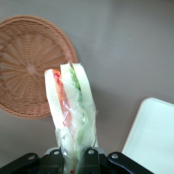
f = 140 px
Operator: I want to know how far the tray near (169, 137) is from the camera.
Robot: From the look of it, the tray near (169, 137) is 463 millimeters from the camera.
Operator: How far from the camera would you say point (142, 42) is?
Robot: The camera is separated from point (142, 42) by 427 millimeters.
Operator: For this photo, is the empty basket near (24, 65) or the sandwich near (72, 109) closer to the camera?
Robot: Of the empty basket near (24, 65) and the sandwich near (72, 109), the shallower in depth is the sandwich.
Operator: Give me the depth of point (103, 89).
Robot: The depth of point (103, 89) is 451 millimeters.
